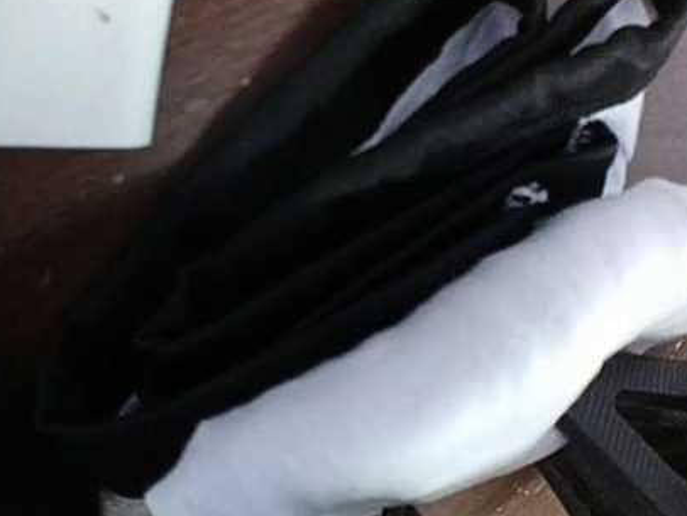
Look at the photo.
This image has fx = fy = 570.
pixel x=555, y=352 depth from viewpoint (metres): 0.07
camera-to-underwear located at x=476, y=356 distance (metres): 0.07
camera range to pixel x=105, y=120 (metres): 0.06
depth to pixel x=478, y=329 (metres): 0.07
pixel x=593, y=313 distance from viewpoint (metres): 0.07
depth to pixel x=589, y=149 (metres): 0.09
